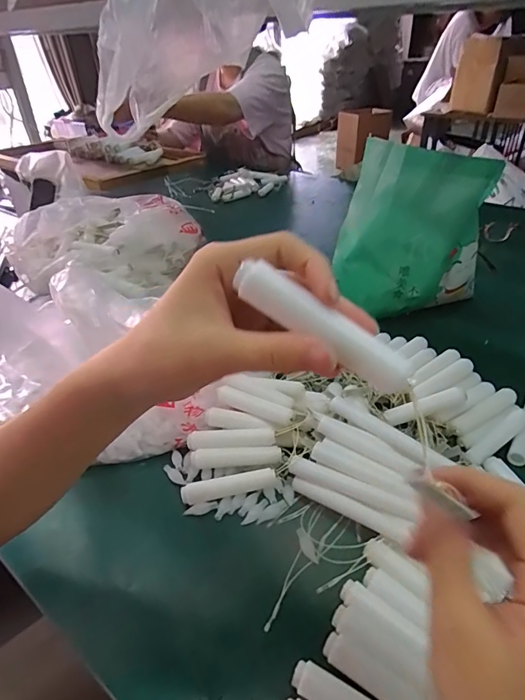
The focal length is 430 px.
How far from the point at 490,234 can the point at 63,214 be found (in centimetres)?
80.0

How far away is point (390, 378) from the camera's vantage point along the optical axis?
188 mm

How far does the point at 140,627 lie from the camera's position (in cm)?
33.9

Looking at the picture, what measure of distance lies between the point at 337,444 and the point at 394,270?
0.30m

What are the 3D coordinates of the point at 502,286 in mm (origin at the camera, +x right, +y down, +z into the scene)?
(408, -109, 734)

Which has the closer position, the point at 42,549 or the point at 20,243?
the point at 42,549

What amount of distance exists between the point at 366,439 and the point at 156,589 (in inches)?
8.86

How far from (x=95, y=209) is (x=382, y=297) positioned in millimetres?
510

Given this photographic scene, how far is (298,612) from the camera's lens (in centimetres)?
33.1

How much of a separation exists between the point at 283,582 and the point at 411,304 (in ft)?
1.43

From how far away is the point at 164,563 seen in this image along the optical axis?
38.2cm

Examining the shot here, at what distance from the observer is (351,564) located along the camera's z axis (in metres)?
0.35

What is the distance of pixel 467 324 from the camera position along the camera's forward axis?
0.64 metres

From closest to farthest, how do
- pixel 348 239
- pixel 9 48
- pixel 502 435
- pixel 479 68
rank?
pixel 502 435, pixel 348 239, pixel 9 48, pixel 479 68

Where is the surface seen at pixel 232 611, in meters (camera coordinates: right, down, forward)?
(-0.024, 0.203, 0.336)

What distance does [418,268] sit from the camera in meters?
0.59

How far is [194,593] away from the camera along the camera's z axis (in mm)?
355

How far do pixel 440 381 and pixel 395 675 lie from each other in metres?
0.28

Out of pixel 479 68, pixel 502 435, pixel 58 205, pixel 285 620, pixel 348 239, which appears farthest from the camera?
pixel 479 68

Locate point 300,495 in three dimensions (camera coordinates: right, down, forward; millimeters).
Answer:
(36, 141, 418)

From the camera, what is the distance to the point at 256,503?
1.337ft

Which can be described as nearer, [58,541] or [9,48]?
[58,541]
